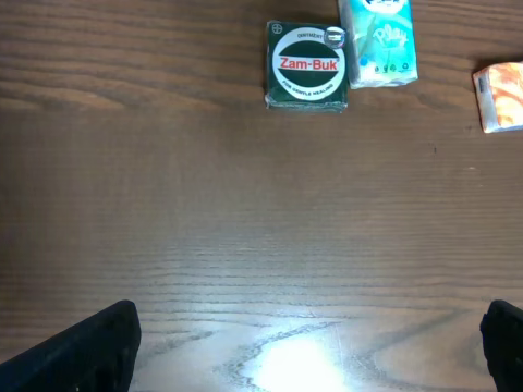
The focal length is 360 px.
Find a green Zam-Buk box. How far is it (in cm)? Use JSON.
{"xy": [307, 70], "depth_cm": 27.0}
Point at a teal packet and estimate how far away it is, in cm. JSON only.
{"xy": [377, 20], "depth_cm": 26.7}
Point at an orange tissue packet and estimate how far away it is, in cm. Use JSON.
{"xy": [522, 88], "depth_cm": 29.0}
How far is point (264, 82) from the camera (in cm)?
29.0
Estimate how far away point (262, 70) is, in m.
0.290
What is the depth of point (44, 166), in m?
0.271
